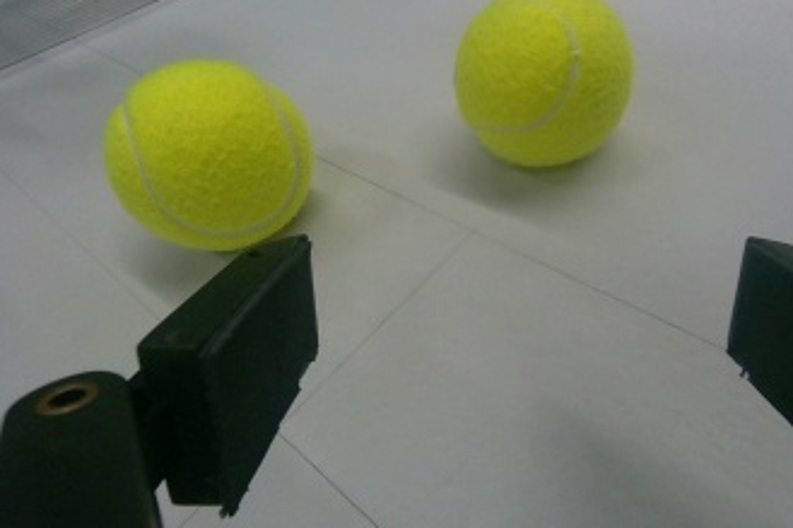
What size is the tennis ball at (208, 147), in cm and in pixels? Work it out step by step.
Physical size ≈ 6.3 cm
Opposite edges: (208, 61), (208, 249)
Size in pixels = 249 - 61 = 188 px
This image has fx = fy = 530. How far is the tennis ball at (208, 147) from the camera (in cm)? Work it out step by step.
Distance = focal length × physical size / size in pixels = 530 × 6.3 / 188 = 17.8 cm
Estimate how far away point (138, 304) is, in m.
0.190
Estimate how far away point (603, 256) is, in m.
0.179
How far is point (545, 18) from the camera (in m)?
0.171
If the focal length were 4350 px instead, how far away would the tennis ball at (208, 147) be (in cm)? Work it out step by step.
Distance = focal length × physical size / size in pixels = 4350 × 6.3 / 188 = 145.8 cm
